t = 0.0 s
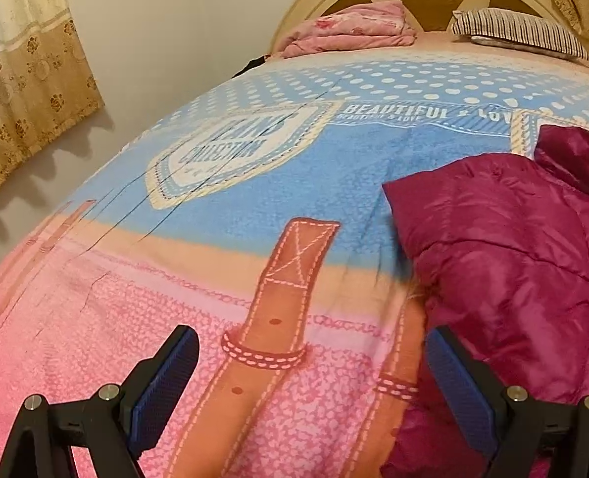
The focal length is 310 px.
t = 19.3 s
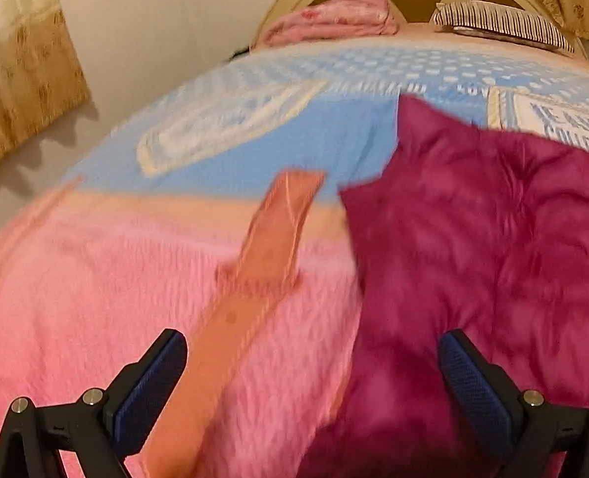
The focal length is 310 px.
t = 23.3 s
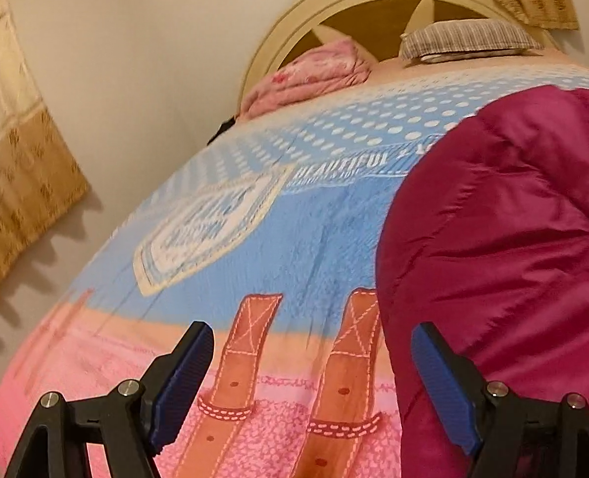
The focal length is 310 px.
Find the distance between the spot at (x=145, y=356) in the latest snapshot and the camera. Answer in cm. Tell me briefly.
29.9 cm from the camera.
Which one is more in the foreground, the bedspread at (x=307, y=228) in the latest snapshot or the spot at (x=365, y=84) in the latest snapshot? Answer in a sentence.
The bedspread at (x=307, y=228) in the latest snapshot is the nearer one.
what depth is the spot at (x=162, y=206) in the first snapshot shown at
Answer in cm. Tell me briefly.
36.5 cm or so.
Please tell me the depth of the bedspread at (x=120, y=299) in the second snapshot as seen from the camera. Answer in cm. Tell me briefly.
20.2 cm, roughly.
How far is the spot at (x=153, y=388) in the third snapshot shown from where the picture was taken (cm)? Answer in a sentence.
Its depth is about 6.9 cm.
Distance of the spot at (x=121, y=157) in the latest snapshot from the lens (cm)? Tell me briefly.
About 151.3 cm.
